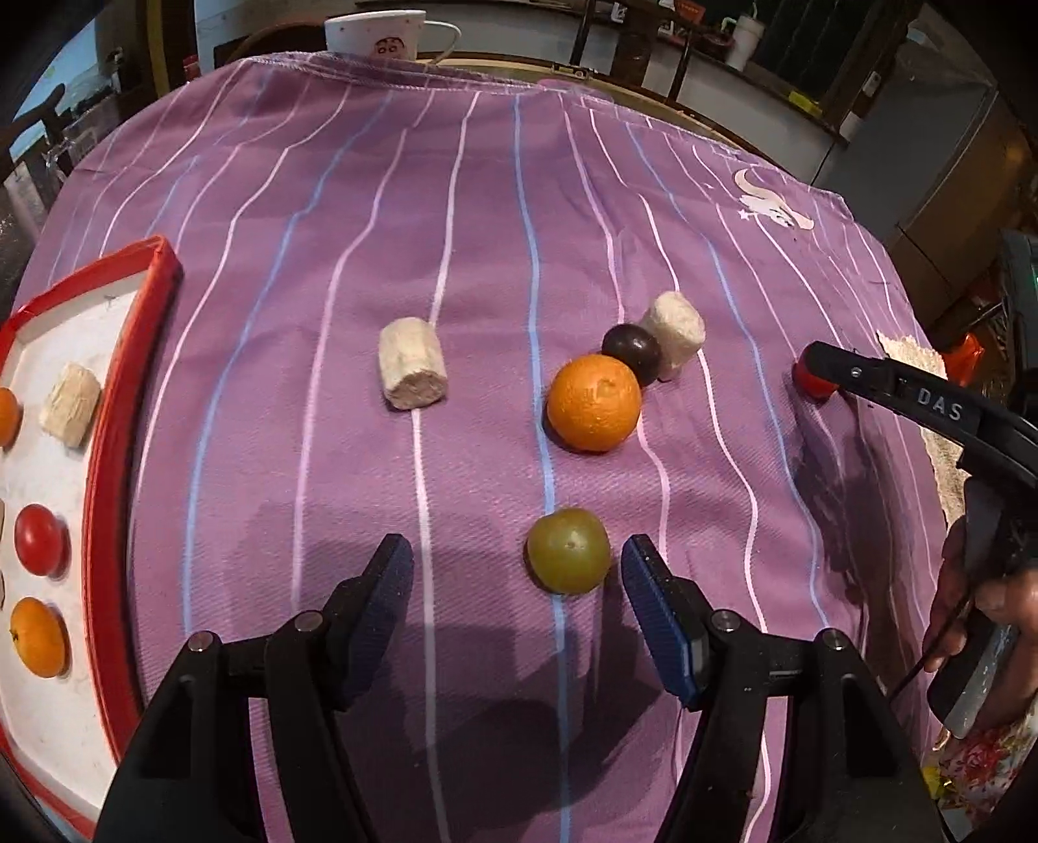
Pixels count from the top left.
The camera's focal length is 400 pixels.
(1) Would a line sliding down from the top of the photo reach the dark plum before the green fruit seen at x=568, y=550?
Solution: yes
(2) If the gripper ignored the item closer to the image's bottom edge, which of the green fruit seen at x=568, y=550 or the dark plum would it pick?
Solution: the dark plum
